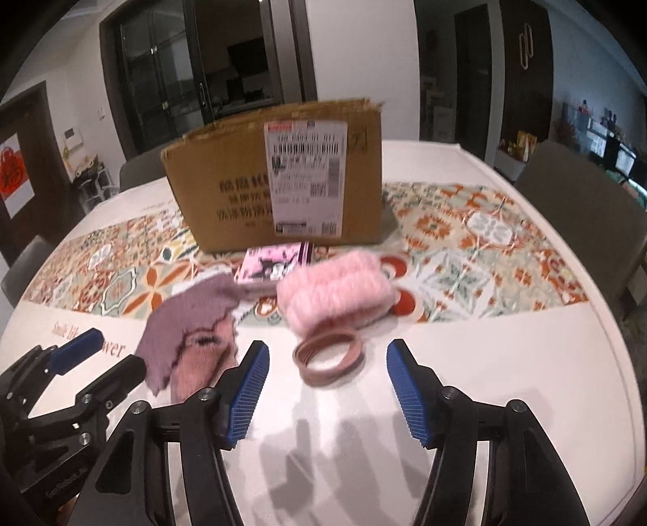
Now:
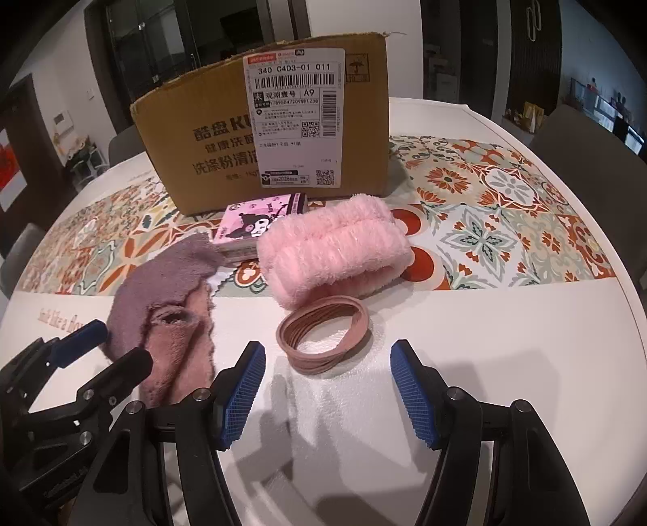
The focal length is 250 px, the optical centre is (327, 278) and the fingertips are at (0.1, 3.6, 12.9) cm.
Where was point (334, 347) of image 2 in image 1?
[336, 364]
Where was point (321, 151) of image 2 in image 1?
[326, 208]
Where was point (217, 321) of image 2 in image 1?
[240, 345]
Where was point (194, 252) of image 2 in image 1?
[220, 289]
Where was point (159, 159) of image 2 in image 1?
[186, 203]
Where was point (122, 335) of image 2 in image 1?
[156, 353]
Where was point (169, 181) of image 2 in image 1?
[193, 222]
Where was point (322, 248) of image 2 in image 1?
[327, 292]
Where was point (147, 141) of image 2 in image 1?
[175, 187]
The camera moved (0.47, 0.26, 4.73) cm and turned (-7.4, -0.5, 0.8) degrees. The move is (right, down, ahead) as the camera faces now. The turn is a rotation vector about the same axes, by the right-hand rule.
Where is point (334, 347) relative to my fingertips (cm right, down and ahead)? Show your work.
Same point in image 1: (336, 364)
Lens distortion: too large to triangulate
Depth: about 14.3 cm
Right of the camera = (x - centre x) * depth / focal length = (334 - 327) * 14.3 / 250 = 0.4 cm
Down from the camera = (y - centre y) * depth / focal length = (347 - 278) * 14.3 / 250 = 3.9 cm
From the fingertips = (right, down, depth) - fingertips = (0.4, 3.9, 14.3) - (0.1, 3.6, 12.9) = (0.3, 0.3, 1.4) cm
Between the fingers? maybe
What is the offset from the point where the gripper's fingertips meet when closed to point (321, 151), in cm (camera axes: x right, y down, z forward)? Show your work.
Same point in image 1: (326, 208)
Lens distortion: too large to triangulate
Depth: about 18.7 cm
Right of the camera: about -0.5 cm
Down from the camera: about -10.5 cm
From the fingertips = (right, down, depth) - fingertips = (-0.5, -10.5, 18.7) - (0.1, 3.6, 12.9) = (-0.6, -14.1, 5.8) cm
Between the fingers? no
